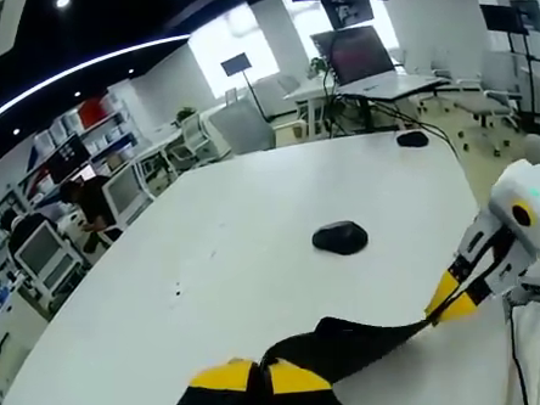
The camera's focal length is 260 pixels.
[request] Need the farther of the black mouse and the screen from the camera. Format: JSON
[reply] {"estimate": "screen"}
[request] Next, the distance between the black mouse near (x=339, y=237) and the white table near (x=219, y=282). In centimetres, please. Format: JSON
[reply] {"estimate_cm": 24.9}
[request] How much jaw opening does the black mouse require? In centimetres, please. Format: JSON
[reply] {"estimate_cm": 5.7}
